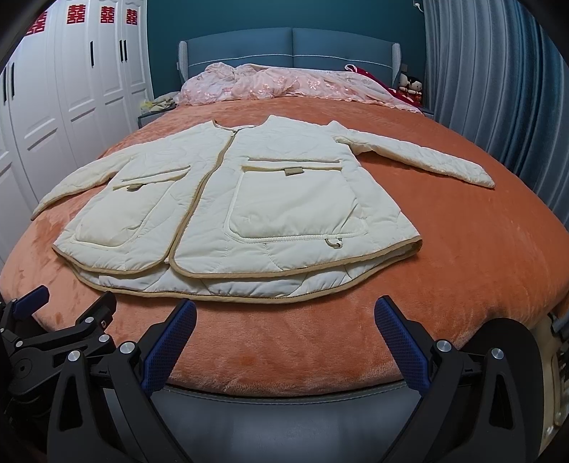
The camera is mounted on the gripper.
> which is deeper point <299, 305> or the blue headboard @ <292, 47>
the blue headboard @ <292, 47>
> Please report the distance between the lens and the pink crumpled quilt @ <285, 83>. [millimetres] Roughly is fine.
~1203 millimetres
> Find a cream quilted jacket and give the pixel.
<249, 209>
